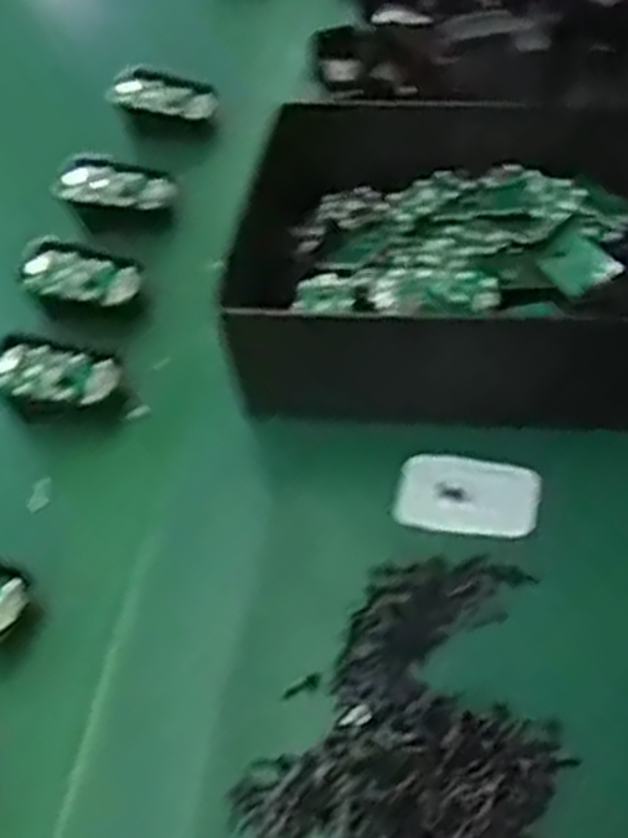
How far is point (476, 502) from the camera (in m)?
0.556
